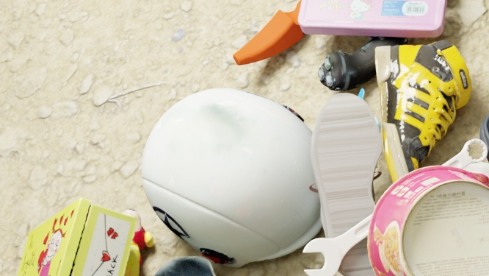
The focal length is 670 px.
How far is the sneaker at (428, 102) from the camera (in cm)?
87.8
